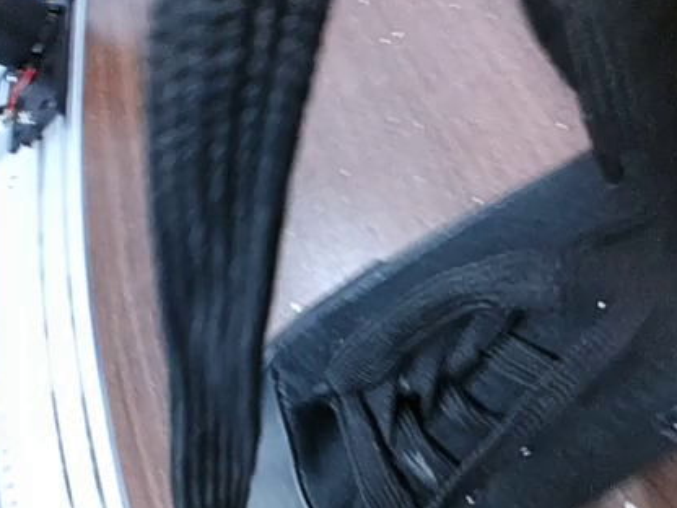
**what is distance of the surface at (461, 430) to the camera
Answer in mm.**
about 115 millimetres

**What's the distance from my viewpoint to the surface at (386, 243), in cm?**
about 18.5 centimetres

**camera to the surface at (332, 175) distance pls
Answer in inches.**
about 8.0 inches

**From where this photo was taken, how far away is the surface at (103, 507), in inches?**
about 9.1 inches

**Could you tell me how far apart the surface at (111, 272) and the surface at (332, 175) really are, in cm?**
about 13.3 centimetres

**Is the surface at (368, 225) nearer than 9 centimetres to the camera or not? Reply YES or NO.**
NO

